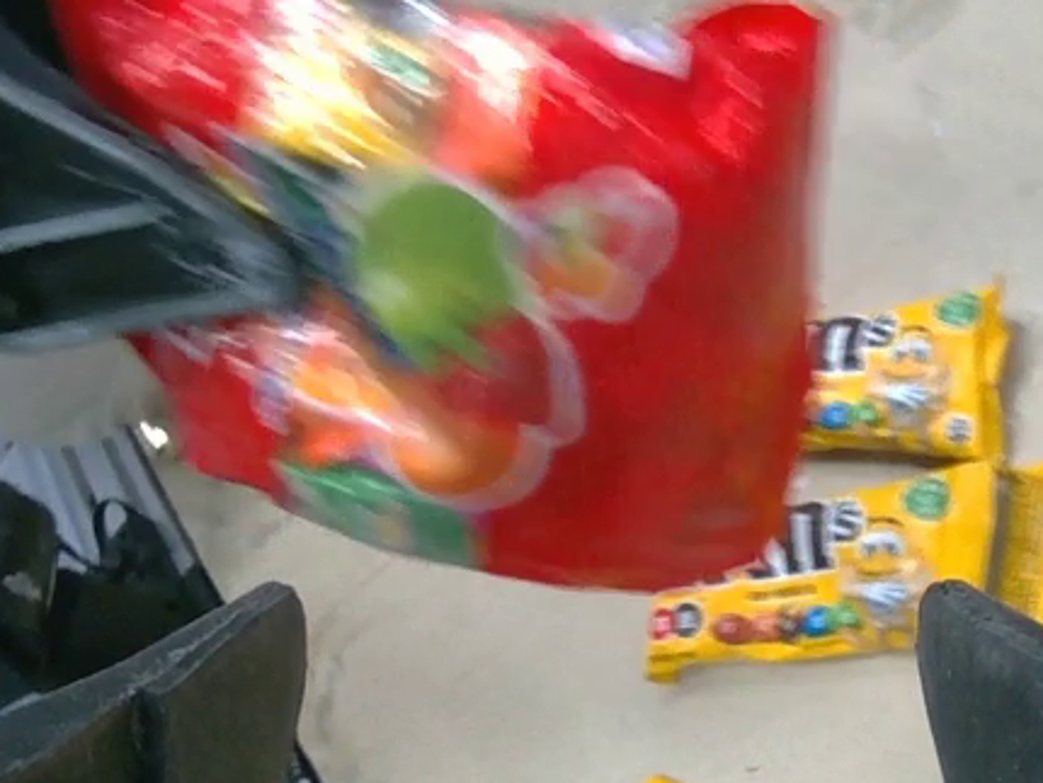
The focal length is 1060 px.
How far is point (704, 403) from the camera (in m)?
0.219
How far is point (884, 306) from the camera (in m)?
0.398
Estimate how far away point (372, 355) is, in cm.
21.0
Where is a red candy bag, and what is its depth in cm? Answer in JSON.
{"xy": [537, 178], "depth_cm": 18.5}
